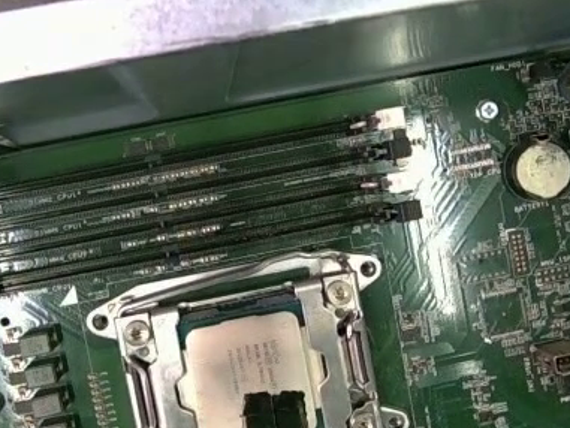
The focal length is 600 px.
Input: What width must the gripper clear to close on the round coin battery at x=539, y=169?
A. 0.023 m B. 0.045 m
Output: A. 0.023 m
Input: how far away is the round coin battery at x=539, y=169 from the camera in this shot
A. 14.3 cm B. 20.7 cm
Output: B. 20.7 cm
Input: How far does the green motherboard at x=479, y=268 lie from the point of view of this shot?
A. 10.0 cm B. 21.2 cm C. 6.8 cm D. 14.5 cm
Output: B. 21.2 cm
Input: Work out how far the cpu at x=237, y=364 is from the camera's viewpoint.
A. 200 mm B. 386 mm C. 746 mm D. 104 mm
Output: A. 200 mm
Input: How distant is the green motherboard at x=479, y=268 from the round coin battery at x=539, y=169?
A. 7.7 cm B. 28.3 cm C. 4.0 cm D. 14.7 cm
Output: C. 4.0 cm
